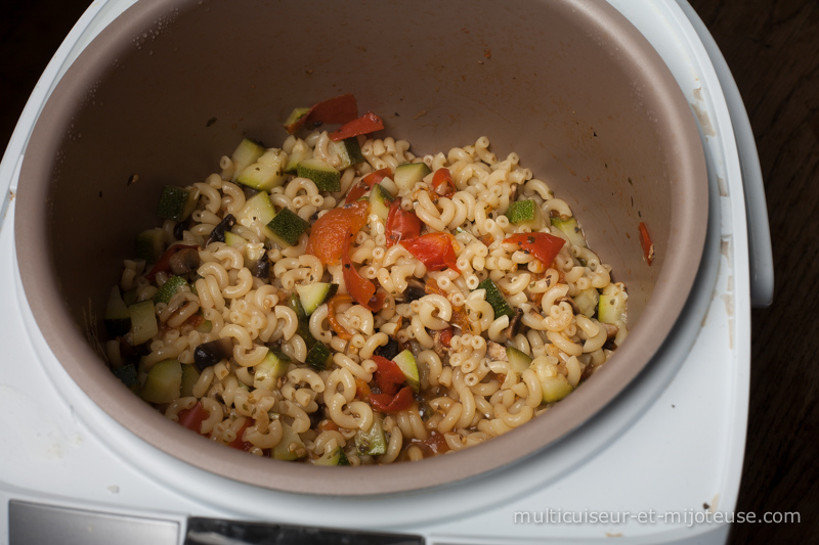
* **the red pepper strip at (360, 284) camera distance:** 0.303 m
* **the green vegetable piece at (265, 171) camera range:** 0.327 m
